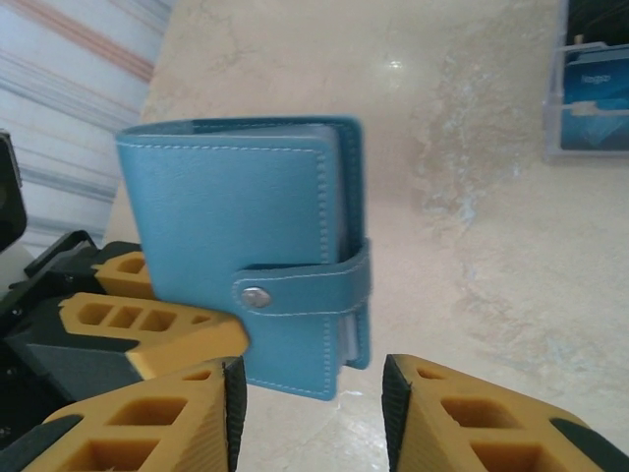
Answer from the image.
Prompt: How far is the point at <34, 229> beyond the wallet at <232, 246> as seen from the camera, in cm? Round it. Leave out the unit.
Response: 47

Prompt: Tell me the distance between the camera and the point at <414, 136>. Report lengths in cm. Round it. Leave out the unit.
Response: 32

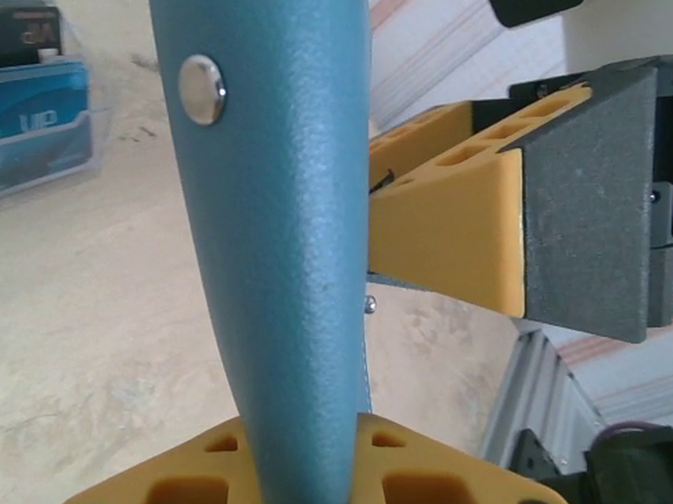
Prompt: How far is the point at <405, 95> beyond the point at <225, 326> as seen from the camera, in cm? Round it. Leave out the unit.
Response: 67

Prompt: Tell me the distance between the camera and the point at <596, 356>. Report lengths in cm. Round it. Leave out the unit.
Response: 73

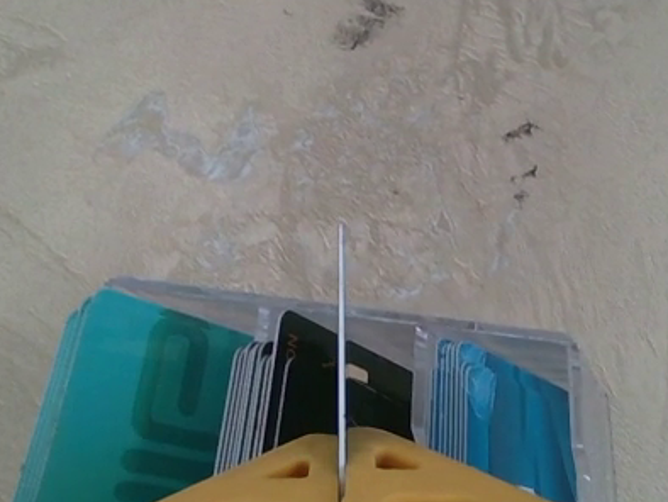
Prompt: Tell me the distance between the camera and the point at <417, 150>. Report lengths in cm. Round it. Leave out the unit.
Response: 22

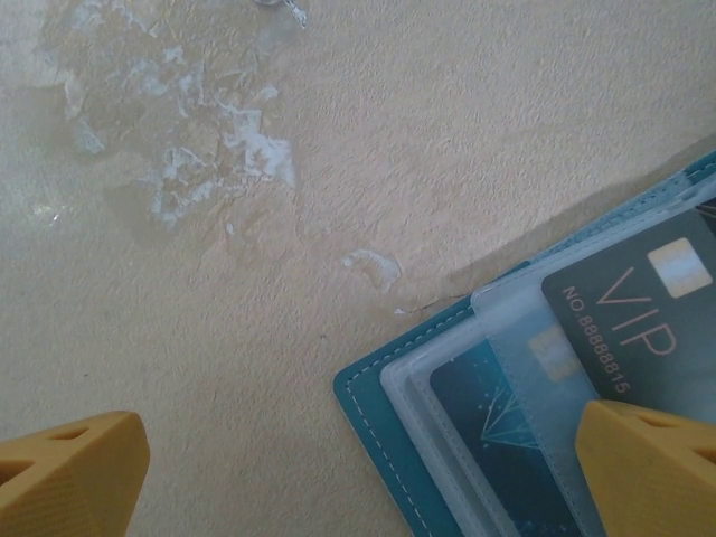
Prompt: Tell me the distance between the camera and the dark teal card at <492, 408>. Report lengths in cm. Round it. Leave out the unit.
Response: 10

